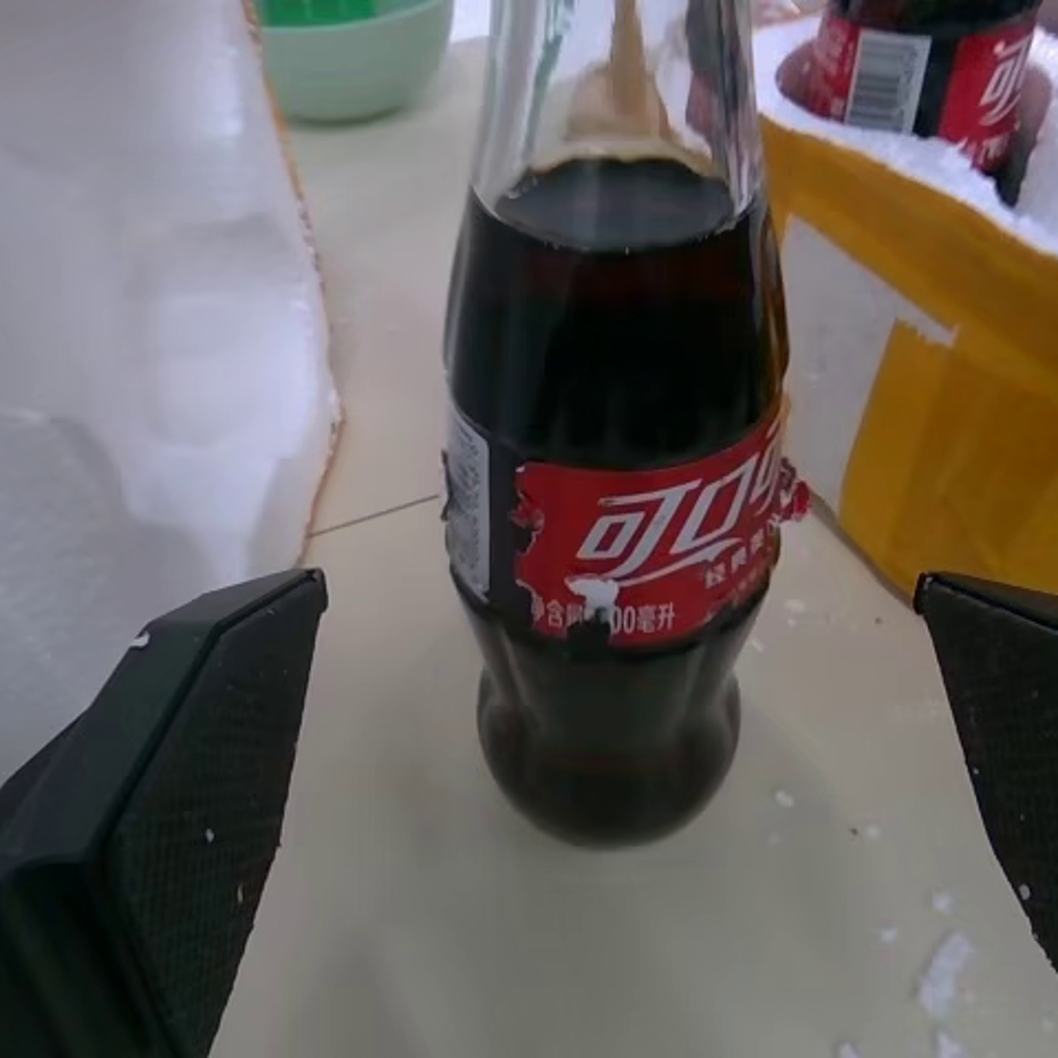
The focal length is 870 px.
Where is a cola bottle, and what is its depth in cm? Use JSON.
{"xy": [620, 353], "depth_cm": 11.2}
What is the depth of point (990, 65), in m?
0.200
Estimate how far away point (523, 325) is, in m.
0.114
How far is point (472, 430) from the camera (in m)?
0.126
